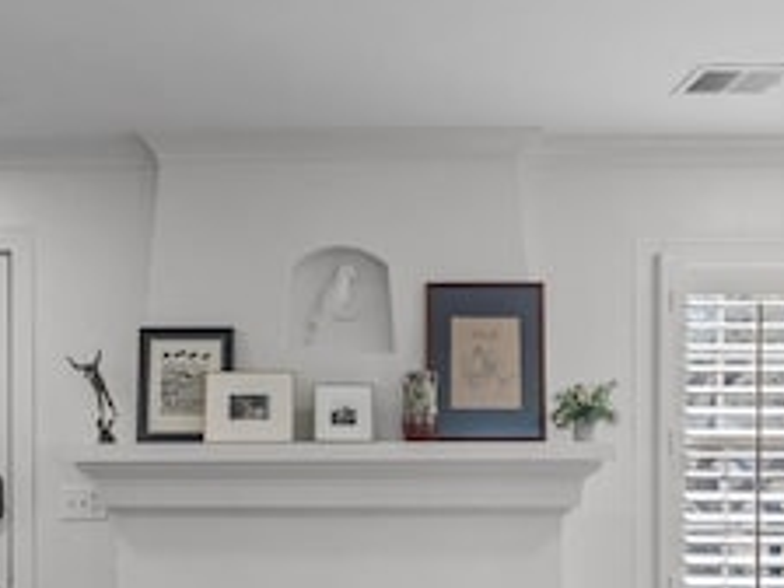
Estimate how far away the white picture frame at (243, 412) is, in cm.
358.2
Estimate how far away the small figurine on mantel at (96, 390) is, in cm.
373.0
